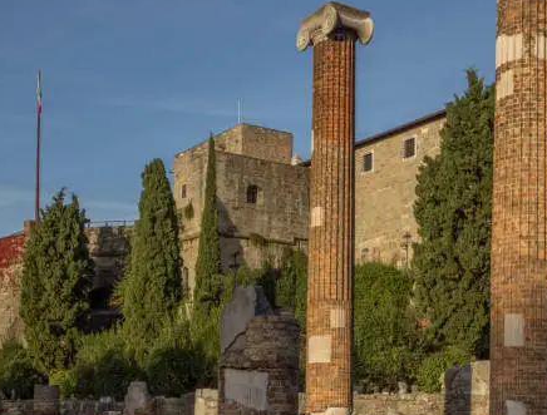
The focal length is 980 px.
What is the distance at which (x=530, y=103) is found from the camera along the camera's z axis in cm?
1085

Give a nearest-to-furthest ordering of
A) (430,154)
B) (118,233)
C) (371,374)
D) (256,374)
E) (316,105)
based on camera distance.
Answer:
(256,374) → (316,105) → (371,374) → (430,154) → (118,233)

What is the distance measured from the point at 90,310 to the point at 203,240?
9005 millimetres

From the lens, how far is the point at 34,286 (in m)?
35.9

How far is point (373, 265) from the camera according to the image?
3031 centimetres

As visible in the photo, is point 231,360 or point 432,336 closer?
point 231,360

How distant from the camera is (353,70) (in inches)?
581

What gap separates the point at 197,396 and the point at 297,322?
7835 millimetres

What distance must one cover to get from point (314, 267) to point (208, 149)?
21.8 metres

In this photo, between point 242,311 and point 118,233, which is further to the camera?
point 118,233

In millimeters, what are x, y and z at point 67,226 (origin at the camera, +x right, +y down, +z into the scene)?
(-7771, 708, 37114)

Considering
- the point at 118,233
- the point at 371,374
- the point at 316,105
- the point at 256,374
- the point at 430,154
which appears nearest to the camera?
the point at 256,374

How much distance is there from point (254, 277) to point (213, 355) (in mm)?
6111

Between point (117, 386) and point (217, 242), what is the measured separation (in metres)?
6.92

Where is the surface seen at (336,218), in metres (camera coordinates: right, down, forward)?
(0.93, 0.17, 14.42)

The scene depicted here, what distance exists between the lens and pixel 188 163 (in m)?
37.1

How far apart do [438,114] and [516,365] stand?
21555 millimetres

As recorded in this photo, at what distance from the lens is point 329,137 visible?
1456 cm

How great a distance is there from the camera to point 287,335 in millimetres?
9839

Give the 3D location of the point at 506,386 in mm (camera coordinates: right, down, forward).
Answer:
(2499, 1927, 10483)

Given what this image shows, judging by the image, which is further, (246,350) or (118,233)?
(118,233)

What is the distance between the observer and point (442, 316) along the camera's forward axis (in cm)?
2445

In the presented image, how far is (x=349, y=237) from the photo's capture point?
1447cm
